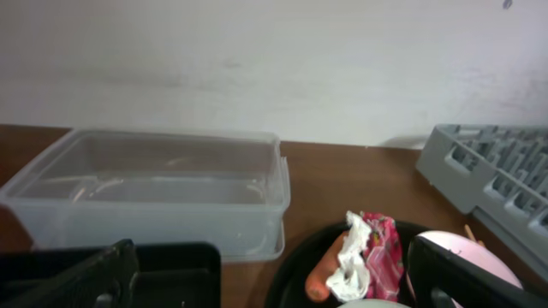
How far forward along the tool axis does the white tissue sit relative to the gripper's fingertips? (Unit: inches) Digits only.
6.3

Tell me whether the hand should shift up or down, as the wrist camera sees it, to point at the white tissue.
down

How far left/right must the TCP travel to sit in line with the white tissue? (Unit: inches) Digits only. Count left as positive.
-3.4

